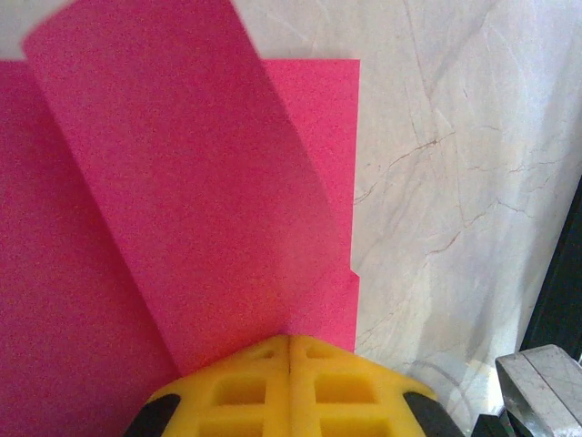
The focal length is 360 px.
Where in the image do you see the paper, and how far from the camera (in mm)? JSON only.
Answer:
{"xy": [182, 228], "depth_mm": 64}

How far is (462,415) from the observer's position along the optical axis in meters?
0.26

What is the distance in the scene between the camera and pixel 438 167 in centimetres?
12.6

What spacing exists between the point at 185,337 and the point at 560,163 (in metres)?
0.29

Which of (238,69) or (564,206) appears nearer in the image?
(238,69)

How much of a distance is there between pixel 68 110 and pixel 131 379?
1.89 inches

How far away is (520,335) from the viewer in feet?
1.09

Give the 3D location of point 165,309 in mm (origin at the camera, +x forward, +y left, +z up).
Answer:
(66, 22, -17)

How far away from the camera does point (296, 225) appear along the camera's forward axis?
82 millimetres

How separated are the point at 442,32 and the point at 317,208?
0.07 metres

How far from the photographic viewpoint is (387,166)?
0.10 meters

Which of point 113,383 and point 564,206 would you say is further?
point 564,206

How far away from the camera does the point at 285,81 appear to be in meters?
0.07

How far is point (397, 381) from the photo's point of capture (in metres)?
0.07

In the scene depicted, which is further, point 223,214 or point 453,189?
point 453,189

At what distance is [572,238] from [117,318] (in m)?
0.40

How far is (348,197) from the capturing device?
9.4cm

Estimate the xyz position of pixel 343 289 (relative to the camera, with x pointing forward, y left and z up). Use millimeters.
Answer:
(102, -16, -20)
